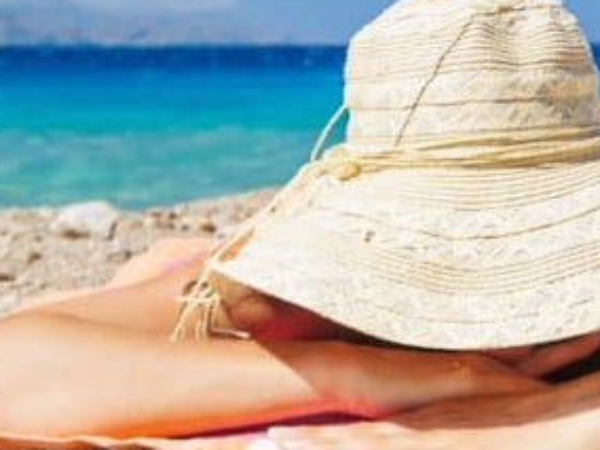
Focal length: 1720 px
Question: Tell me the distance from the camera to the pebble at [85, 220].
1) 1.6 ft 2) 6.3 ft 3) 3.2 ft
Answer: 2)

